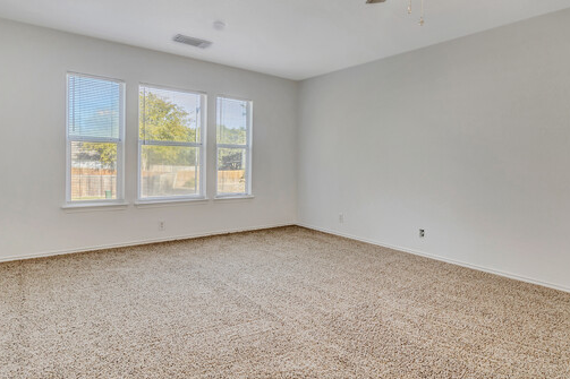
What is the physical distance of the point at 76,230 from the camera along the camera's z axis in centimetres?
419

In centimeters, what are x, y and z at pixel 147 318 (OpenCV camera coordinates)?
(-97, 91, 256)

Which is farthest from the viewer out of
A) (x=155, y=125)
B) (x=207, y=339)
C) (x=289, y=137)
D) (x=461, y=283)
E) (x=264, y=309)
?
(x=289, y=137)

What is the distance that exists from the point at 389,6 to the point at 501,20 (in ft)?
3.94

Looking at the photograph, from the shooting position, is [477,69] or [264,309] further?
[477,69]

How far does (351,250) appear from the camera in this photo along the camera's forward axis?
14.4ft

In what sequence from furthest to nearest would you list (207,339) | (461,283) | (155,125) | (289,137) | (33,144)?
(289,137) → (155,125) → (33,144) → (461,283) → (207,339)

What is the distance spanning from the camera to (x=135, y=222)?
4567 millimetres

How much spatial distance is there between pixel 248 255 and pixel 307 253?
2.33 feet

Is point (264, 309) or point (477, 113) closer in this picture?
point (264, 309)

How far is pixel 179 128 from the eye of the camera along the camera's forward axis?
4.85 metres

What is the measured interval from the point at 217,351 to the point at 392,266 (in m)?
2.27

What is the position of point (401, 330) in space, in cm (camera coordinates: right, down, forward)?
(79, 95, 231)

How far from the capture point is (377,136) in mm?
4592

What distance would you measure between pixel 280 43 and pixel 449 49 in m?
1.96

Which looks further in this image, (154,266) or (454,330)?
(154,266)

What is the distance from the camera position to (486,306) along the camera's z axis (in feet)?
8.83

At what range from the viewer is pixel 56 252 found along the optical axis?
408cm

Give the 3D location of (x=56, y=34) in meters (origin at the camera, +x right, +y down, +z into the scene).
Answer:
(-2.52, -1.73, 3.89)

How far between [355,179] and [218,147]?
210cm

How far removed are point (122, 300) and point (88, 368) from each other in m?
0.95

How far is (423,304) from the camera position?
2729mm

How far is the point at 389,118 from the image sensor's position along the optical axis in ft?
14.6
